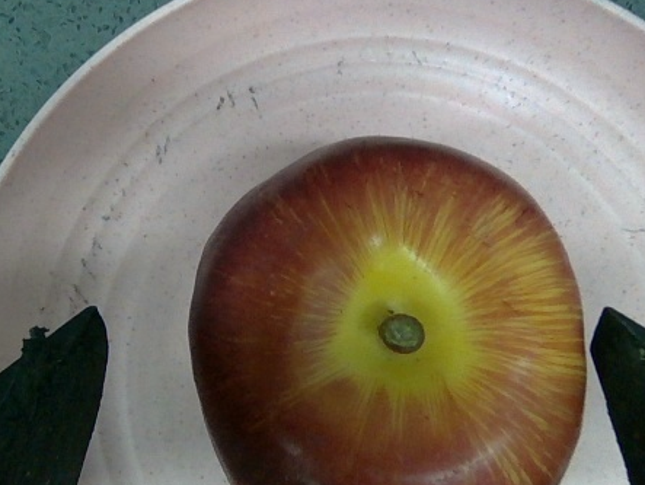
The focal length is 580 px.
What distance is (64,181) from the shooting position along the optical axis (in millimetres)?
145

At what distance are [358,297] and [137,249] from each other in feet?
0.272

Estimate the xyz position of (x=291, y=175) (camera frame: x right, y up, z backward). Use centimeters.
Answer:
(-0.6, 1.2, -10.3)

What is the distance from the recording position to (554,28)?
163mm

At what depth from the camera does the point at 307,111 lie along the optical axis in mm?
165

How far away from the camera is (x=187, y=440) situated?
0.495 ft

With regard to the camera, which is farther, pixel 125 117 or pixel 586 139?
pixel 586 139

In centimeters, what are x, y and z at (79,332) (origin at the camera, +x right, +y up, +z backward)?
(-3.7, -1.4, -8.7)

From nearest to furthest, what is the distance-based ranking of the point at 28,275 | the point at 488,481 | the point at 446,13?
the point at 488,481, the point at 28,275, the point at 446,13

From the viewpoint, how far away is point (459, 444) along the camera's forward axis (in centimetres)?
8.8

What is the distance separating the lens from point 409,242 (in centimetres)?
9.6

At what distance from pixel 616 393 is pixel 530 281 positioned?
0.024 metres

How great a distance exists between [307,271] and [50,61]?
126mm

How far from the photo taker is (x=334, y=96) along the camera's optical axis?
0.547ft

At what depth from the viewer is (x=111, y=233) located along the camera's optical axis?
153 millimetres

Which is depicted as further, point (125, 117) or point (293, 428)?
point (125, 117)

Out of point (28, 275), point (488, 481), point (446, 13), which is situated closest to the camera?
point (488, 481)

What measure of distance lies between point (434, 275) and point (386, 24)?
97mm

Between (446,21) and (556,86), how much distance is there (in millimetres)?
37

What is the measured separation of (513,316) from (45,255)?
114 millimetres

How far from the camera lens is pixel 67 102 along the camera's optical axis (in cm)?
14.0

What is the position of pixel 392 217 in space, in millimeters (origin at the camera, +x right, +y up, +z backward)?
(11, 4, -97)

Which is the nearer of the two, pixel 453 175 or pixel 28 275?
pixel 453 175
